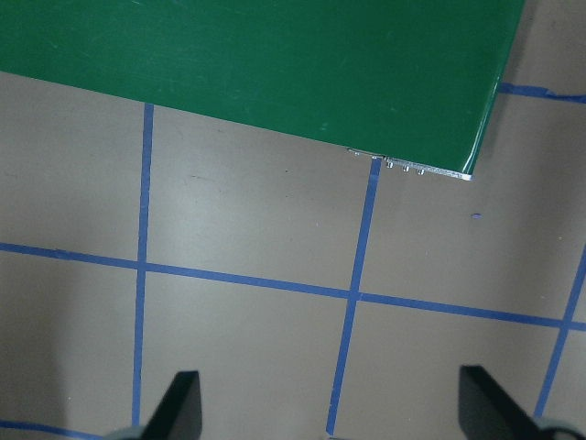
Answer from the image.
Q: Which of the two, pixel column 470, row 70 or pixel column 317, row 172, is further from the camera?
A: pixel column 317, row 172
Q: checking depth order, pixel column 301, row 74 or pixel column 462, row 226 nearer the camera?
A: pixel column 301, row 74
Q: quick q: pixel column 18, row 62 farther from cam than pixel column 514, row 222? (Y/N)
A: N
